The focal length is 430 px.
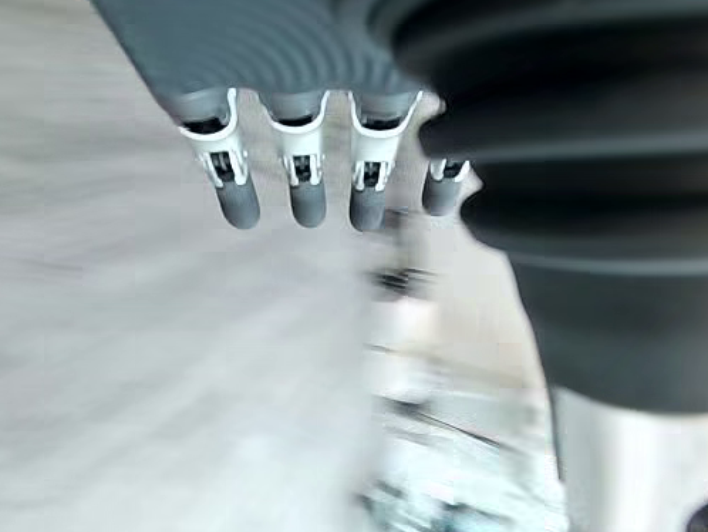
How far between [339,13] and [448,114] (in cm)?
2.3

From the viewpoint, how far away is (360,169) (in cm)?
15.8

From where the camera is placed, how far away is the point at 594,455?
0.126m

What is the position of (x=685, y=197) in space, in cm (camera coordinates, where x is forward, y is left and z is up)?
(6.4, -4.7, 1.0)

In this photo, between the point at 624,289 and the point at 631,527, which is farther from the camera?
the point at 631,527

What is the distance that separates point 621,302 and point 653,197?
4.0 centimetres

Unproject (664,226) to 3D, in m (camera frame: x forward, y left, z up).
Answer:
(0.064, -0.044, 0.005)

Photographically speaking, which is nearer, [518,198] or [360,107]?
[518,198]

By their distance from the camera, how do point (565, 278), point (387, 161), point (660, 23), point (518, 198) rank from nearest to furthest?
point (660, 23)
point (518, 198)
point (565, 278)
point (387, 161)

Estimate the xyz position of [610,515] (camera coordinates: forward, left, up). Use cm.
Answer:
(13.3, -7.9, -7.7)

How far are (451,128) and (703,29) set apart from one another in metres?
0.031

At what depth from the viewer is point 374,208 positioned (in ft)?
0.571

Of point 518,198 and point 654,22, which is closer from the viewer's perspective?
point 654,22

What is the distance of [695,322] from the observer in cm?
9.3

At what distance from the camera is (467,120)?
0.225 feet

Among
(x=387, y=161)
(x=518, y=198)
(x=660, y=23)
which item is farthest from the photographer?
(x=387, y=161)

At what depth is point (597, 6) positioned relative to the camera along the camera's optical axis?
51 millimetres

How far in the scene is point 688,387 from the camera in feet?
0.333

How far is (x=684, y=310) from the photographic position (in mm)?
93

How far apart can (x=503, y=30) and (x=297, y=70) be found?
36mm

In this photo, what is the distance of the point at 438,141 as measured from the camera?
0.243 feet
